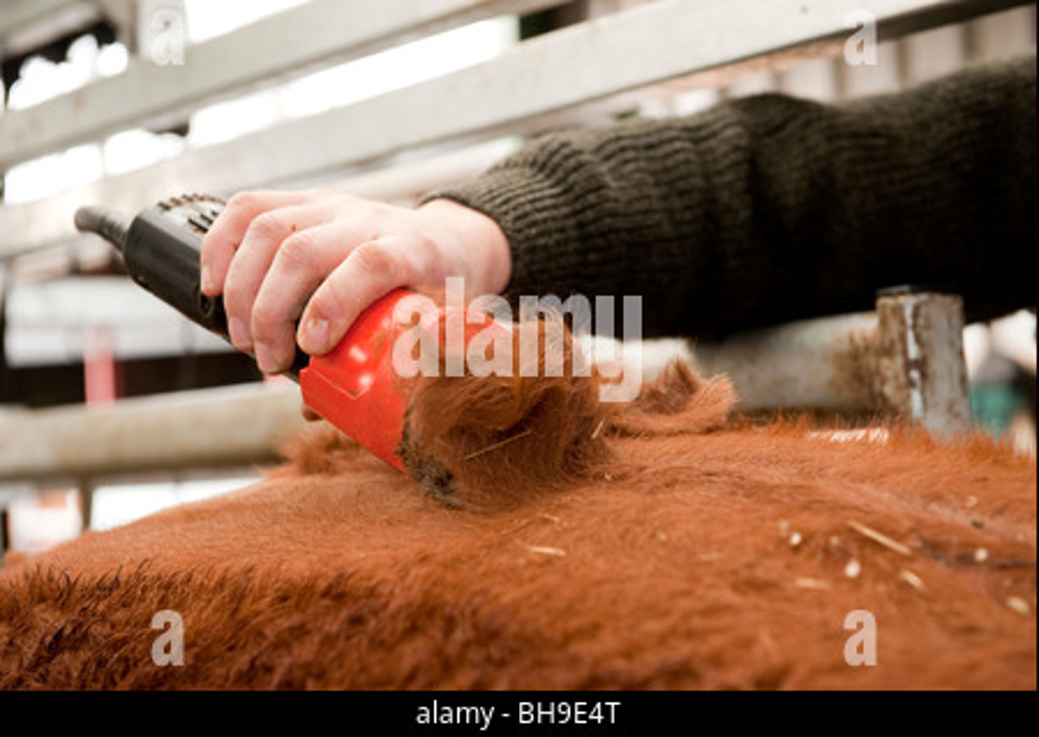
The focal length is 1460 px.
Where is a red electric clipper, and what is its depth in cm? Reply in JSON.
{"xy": [322, 377], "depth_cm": 91.3}
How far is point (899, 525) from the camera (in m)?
0.71
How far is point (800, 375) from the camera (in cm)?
132.8
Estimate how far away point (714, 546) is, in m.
0.72
